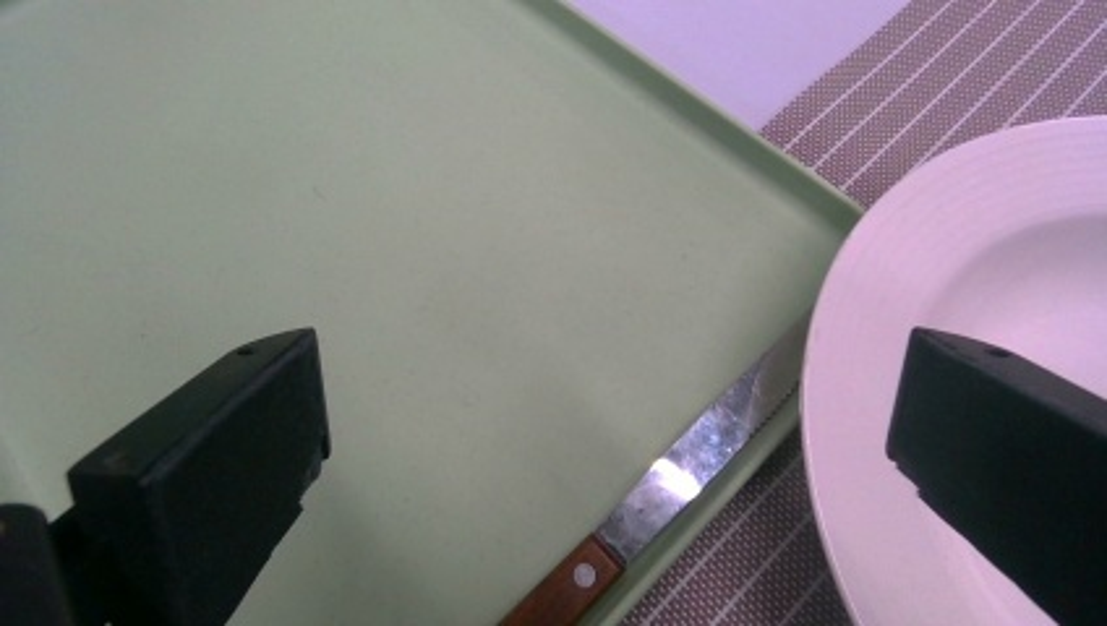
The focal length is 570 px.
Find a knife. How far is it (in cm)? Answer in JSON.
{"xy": [727, 423], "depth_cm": 17.5}
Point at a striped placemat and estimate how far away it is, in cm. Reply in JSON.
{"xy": [969, 69], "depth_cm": 22.7}
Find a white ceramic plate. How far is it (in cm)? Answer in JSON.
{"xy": [969, 259], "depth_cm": 16.5}
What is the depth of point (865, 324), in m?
0.155
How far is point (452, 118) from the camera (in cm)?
22.8
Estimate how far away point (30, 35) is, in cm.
25.6
